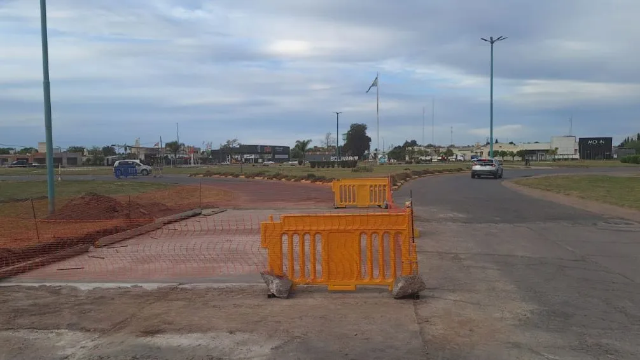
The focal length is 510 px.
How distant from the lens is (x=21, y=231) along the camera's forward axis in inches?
485

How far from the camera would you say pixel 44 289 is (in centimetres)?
718

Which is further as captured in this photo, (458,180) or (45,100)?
(458,180)

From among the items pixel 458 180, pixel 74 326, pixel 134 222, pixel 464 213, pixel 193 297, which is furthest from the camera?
pixel 458 180

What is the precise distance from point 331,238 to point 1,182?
33.2m

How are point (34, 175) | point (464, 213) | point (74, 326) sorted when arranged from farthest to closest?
point (34, 175)
point (464, 213)
point (74, 326)

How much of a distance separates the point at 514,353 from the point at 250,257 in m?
5.59

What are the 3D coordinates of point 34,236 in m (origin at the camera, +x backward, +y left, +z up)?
(-11.52, 6.46, -1.29)

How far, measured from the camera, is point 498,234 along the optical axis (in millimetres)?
11859

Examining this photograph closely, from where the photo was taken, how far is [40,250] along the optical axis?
9602mm

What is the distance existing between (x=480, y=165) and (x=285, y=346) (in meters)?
37.6

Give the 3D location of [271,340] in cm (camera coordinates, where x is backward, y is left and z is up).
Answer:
(-498, 48, -157)

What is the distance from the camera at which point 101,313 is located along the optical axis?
598 centimetres

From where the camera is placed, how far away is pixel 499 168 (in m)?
40.8

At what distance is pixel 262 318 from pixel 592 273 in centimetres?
527

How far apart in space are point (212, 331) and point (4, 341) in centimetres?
207

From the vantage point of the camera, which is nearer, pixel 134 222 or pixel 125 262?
pixel 125 262

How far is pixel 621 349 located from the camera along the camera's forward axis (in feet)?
15.4

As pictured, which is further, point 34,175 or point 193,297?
point 34,175

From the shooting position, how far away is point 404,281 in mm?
6328

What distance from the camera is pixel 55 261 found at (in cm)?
909

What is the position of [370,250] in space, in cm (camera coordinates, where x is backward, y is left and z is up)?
(-687, -68, -95)

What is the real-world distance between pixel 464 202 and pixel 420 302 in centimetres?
1432
